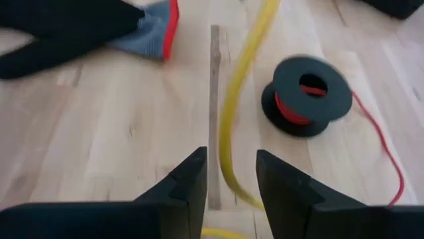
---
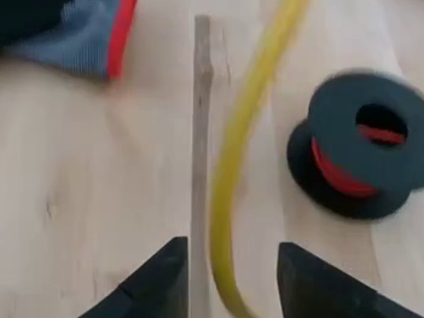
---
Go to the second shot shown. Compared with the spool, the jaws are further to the left in the image.
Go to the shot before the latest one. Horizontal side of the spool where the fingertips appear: left
